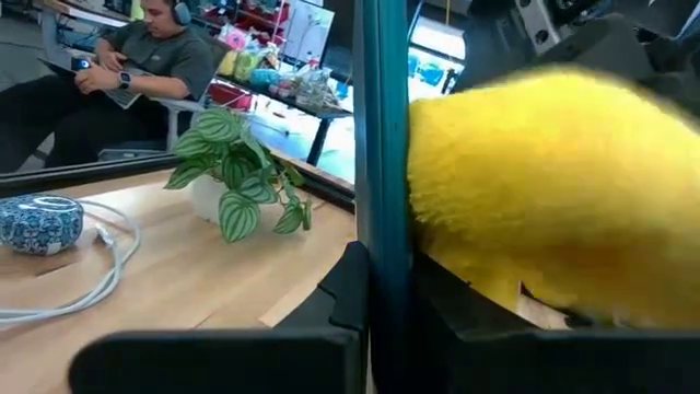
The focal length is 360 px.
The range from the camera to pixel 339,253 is 552 mm.
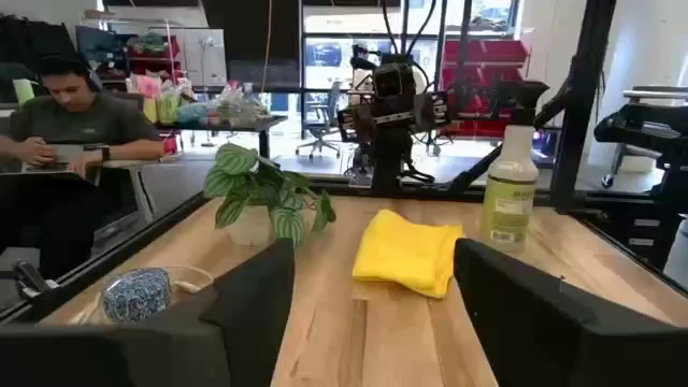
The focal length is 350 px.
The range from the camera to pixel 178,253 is 442 mm.
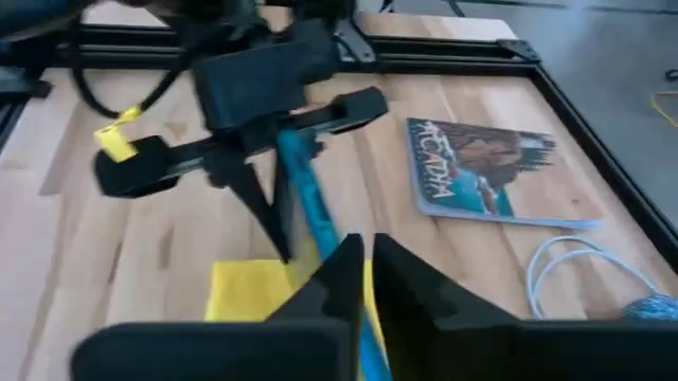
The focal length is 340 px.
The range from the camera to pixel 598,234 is 400 mm.
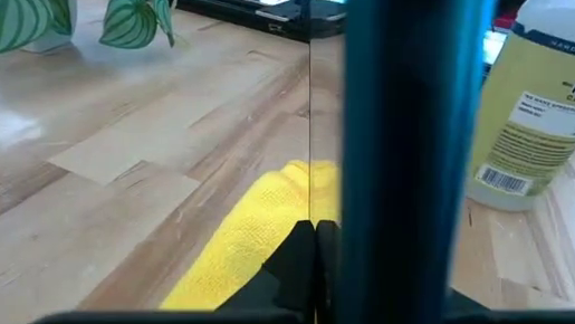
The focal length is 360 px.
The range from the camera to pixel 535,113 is 215 mm.
